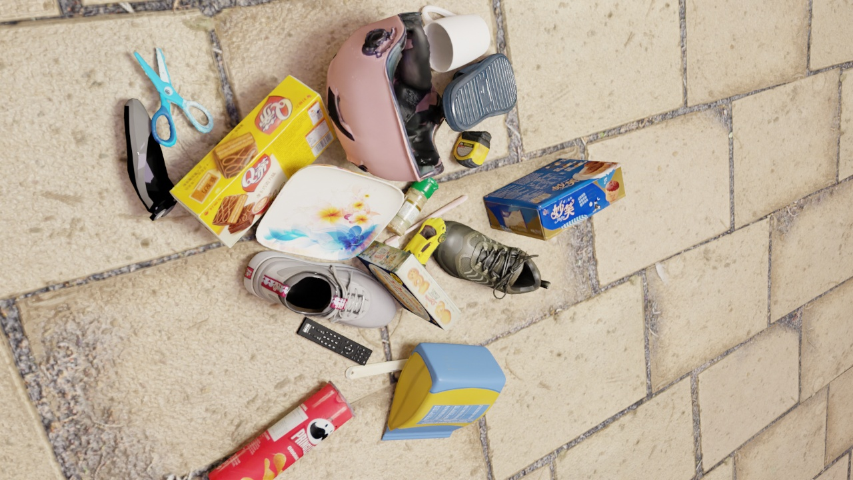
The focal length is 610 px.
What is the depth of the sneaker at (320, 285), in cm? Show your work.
Edges: (244, 273), (397, 306)
Real size across the line of sight: about 24.1 cm
Size in pixels = sqrt((397 - 244)^2 + (306 - 273)^2) = 157 px
Distance = focal length * real size / size in pixels = 610 * 24.1 / 157 = 93.6 cm
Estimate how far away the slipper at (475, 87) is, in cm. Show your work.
Edges: (442, 108), (515, 77)
Real size across the line of sight: about 13.0 cm
Size in pixels = sqrt((515 - 442)^2 + (108 - 77)^2) = 79 px
Distance = focal length * real size / size in pixels = 610 * 13.0 / 79 = 100.4 cm
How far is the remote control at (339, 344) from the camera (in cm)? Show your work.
Edges: (300, 324), (368, 359)
Real size across the line of sight: about 12.6 cm
Size in pixels = sqrt((368 - 300)^2 + (359 - 324)^2) = 76 px
Distance = focal length * real size / size in pixels = 610 * 12.6 / 76 = 101.1 cm
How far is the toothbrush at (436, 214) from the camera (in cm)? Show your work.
Edges: (388, 244), (467, 197)
Real size across the line of sight: about 16.2 cm
Size in pixels = sqrt((467 - 388)^2 + (244 - 197)^2) = 92 px
Distance = focal length * real size / size in pixels = 610 * 16.2 / 92 = 107.4 cm
